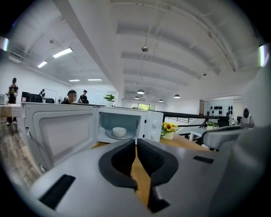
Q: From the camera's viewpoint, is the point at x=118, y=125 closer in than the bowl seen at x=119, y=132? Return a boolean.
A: false
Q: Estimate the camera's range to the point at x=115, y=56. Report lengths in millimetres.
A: 2193 mm, roughly.
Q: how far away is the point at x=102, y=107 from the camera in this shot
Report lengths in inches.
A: 15.1 in from the camera.
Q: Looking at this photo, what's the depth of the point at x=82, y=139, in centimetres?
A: It's 24.7 cm away.
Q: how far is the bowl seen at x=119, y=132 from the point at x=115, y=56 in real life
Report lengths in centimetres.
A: Best guess: 305.6 cm.
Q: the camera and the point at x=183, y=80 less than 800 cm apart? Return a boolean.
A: true
